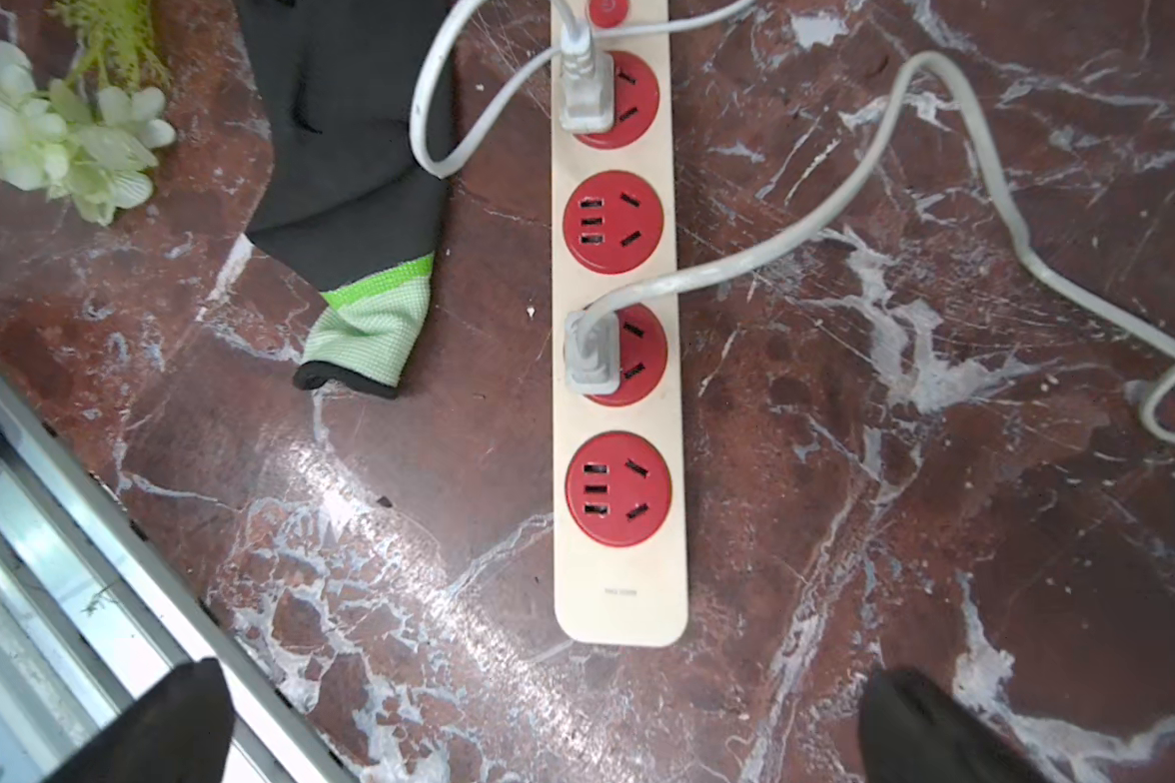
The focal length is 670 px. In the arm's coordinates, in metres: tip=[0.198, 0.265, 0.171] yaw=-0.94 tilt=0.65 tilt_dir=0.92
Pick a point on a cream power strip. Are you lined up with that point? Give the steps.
Cream power strip: pixel (610, 171)
Spot straight below the gripper: (628, 533)
Error right in the image ≈ -0.005 m
Error up in the image ≈ 0.122 m
Image right, in the arm's axes = (cos(yaw), sin(yaw)) = (cos(-0.94), sin(-0.94)) = (0.590, -0.808)
Image up, in the arm's axes = (-sin(yaw), cos(yaw)) = (0.808, 0.590)
Move = error right × image right + error up × image up = -0.005 × (0.590, -0.808) + 0.122 × (0.808, 0.590) = (0.096, 0.076) m
Goal = tip + move = (0.198, 0.265) + (0.096, 0.076) = (0.294, 0.341) m
Distance to move = √(0.096² + 0.076²) = 0.122 m
Lined up (within 0.02 m)? 0.122 ≥ 0.02, so no
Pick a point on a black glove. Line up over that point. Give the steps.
Black glove: pixel (345, 17)
Spot straight below the gripper: (628, 533)
Error right in the image ≈ -0.124 m
Error up in the image ≈ 0.200 m
Image right, in the arm's axes = (cos(yaw), sin(yaw)) = (cos(-0.94), sin(-0.94)) = (0.590, -0.808)
Image up, in the arm's axes = (-sin(yaw), cos(yaw)) = (0.808, 0.590)
Move = error right × image right + error up × image up = -0.124 × (0.590, -0.808) + 0.200 × (0.808, 0.590) = (0.088, 0.218) m
Goal = tip + move = (0.198, 0.265) + (0.088, 0.218) = (0.286, 0.483) m
Distance to move = √(0.088² + 0.218²) = 0.235 m
Lined up before moving (within 0.02 m)? 0.235 ≥ 0.02, so no
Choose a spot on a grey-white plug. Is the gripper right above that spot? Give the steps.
Grey-white plug: pixel (591, 350)
Spot straight below the gripper: (628, 533)
Error right in the image ≈ -0.009 m
Error up in the image ≈ 0.056 m
Image right, in the arm's axes = (cos(yaw), sin(yaw)) = (cos(-0.94), sin(-0.94)) = (0.590, -0.808)
Image up, in the arm's axes = (-sin(yaw), cos(yaw)) = (0.808, 0.590)
Move = error right × image right + error up × image up = -0.009 × (0.590, -0.808) + 0.056 × (0.808, 0.590) = (0.040, 0.040) m
Goal = tip + move = (0.198, 0.265) + (0.040, 0.040) = (0.238, 0.305) m
Distance to move = √(0.040² + 0.040²) = 0.057 m
Lined up (within 0.02 m)? 0.057 ≥ 0.02, so no
